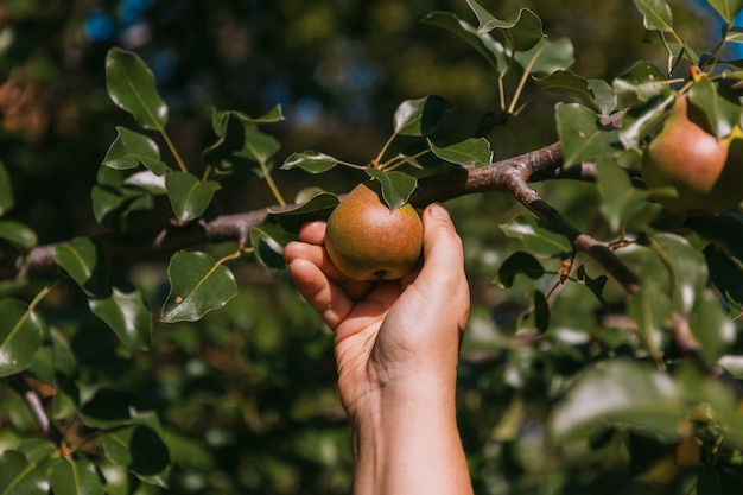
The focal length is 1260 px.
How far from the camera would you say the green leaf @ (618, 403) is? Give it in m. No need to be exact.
approximately 0.50m
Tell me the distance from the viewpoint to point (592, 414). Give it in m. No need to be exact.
approximately 0.50m
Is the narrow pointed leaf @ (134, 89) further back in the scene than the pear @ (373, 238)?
yes
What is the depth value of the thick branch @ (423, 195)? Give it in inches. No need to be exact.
approximately 30in
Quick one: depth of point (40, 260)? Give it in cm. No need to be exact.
approximately 85cm
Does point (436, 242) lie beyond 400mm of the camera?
yes
